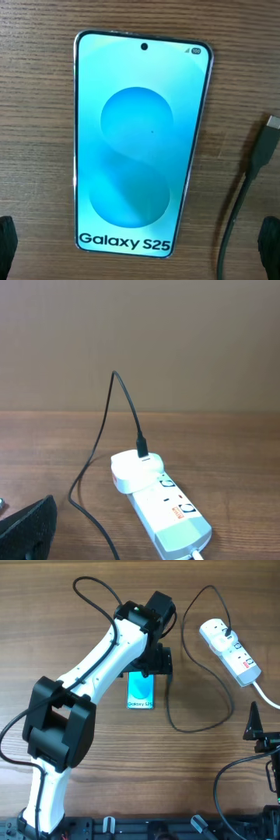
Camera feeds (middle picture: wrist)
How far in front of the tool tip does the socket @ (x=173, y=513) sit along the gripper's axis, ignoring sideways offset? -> 15.9 cm
